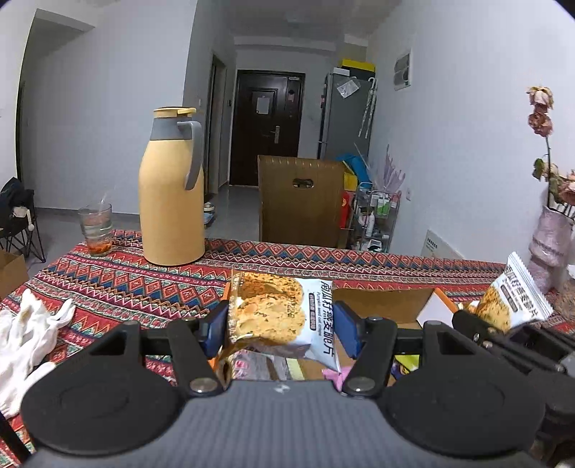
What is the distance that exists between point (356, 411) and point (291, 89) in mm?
4942

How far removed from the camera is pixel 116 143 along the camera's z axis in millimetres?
2387

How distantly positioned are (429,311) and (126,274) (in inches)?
21.72

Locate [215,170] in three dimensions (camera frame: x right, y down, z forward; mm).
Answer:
(-1012, -1043, 3821)

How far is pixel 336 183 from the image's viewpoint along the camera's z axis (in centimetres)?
116.9

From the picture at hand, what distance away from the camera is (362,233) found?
2.128 m

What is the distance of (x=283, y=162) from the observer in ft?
3.671

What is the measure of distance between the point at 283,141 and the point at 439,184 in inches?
142.05

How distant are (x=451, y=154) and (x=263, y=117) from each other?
3815mm

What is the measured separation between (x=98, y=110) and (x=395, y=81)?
3112mm

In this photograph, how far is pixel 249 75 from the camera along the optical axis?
4.088 metres

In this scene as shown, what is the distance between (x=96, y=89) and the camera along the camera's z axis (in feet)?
6.945

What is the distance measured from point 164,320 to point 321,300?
11.99 inches

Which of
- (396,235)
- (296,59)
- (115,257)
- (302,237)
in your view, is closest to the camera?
(115,257)

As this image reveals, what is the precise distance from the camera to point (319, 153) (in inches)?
120.56

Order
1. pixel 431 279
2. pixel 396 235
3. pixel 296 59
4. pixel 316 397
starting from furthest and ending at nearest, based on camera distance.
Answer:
pixel 296 59 > pixel 396 235 > pixel 431 279 > pixel 316 397

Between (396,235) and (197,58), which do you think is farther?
(197,58)

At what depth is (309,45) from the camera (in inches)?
141.70

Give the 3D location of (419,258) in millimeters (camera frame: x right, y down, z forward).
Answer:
(356, 47, 640)

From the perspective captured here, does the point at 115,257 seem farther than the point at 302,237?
No

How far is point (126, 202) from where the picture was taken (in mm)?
2652

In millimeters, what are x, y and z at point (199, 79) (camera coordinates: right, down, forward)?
(-959, -1842, 2569)

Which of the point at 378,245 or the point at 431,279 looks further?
the point at 378,245
